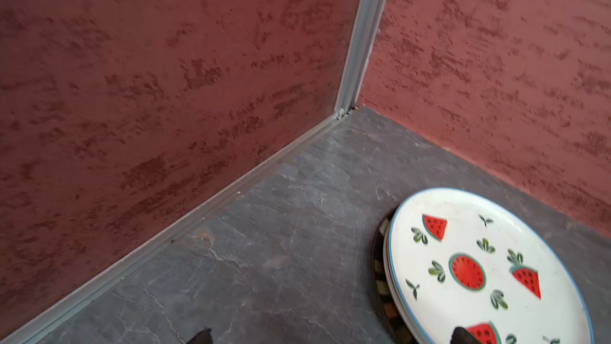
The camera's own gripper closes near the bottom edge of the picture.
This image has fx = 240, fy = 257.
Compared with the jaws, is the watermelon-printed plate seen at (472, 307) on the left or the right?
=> right
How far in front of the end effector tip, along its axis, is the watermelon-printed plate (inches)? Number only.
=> 4
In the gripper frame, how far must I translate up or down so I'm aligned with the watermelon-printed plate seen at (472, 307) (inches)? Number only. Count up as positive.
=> -4
